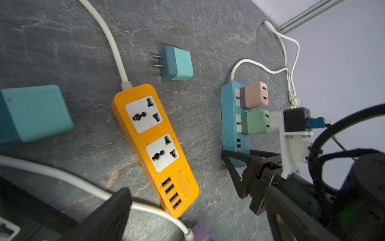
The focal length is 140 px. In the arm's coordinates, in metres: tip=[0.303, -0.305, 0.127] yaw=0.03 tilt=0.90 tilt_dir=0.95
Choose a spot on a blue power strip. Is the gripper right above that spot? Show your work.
Blue power strip: pixel (228, 125)
Going straight down, the gripper lands at: (150, 177)
Gap right in the picture: about 0.153 m
Gap up in the picture: about 0.073 m
Picture right, in the arm's axes = (cos(yaw), sin(yaw)) = (cos(0.03), sin(0.03)) = (1.000, 0.030)
Picture up, in the arm's axes = (-sin(yaw), cos(yaw)) = (-0.030, 1.000)
Move = gap right * picture right + gap up * picture up = 0.153 * (1.000, 0.030) + 0.073 * (-0.030, 1.000) = (0.151, 0.078) m
Goal = tip + move = (0.303, -0.305) + (0.151, 0.078) = (0.454, -0.227) m
Length of the move = sqrt(0.151^2 + 0.078^2) = 0.170 m
Lined up (within 0.02 m)? 0.170 >= 0.02, so no
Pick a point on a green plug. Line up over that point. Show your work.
Green plug: pixel (255, 122)
Going straight down, the gripper lands at: (150, 177)
Gap right in the picture: about 0.177 m
Gap up in the picture: about 0.076 m
Picture right, in the arm's axes = (cos(yaw), sin(yaw)) = (cos(0.03), sin(0.03)) = (1.000, 0.030)
Picture up, in the arm's axes = (-sin(yaw), cos(yaw)) = (-0.030, 1.000)
Move = gap right * picture right + gap up * picture up = 0.177 * (1.000, 0.030) + 0.076 * (-0.030, 1.000) = (0.175, 0.081) m
Goal = tip + move = (0.303, -0.305) + (0.175, 0.081) = (0.478, -0.224) m
Length of the move = sqrt(0.175^2 + 0.081^2) = 0.193 m
Lined up before moving (within 0.02 m)? 0.193 >= 0.02, so no
